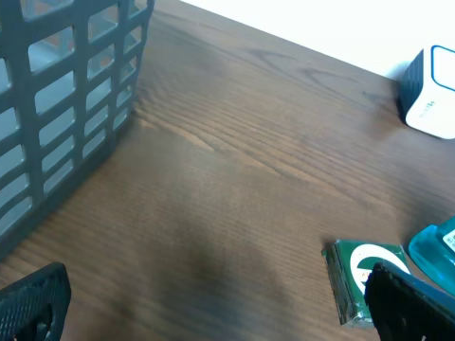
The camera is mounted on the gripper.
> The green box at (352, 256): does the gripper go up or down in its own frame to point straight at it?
down
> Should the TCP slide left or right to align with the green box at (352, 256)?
right
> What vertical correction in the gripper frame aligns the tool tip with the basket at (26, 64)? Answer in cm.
up by 5.7
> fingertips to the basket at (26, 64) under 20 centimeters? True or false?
true
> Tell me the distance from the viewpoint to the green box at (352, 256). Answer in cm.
24.6
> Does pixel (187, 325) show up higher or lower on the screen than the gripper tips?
lower
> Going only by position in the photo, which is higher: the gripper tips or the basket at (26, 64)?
the basket at (26, 64)
